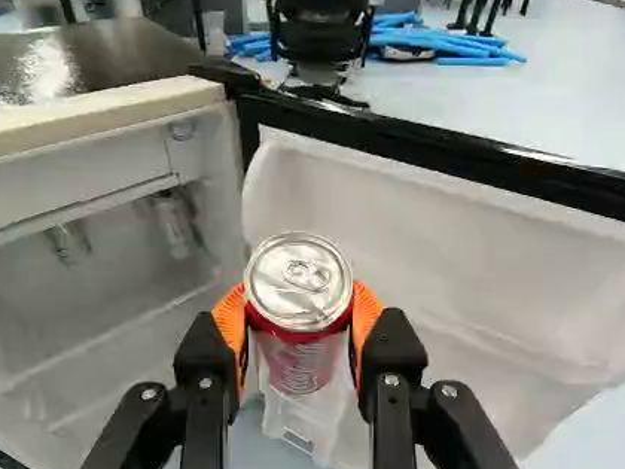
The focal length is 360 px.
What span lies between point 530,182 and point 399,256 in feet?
0.447

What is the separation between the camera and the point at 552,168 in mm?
294

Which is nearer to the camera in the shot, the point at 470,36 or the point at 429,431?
the point at 429,431

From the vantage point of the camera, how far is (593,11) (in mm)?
5526

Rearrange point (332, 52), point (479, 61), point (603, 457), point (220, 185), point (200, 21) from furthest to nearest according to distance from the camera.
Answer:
point (479, 61) → point (200, 21) → point (332, 52) → point (603, 457) → point (220, 185)

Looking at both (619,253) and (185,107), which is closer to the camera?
(619,253)

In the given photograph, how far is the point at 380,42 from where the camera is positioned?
3081 mm

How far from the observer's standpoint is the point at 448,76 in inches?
115.15

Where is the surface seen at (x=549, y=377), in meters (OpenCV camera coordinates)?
(0.223, 0.134, 0.342)

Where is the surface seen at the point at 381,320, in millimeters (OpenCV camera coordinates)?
(31, 39, 161)

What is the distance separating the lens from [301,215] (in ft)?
1.359

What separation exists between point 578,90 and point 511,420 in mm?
3340

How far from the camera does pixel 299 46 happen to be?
1.913m

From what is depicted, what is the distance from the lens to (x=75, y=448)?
0.633 metres

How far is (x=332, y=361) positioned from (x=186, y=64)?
0.405 m

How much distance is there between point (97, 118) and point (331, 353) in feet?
1.009

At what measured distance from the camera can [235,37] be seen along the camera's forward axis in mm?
3053
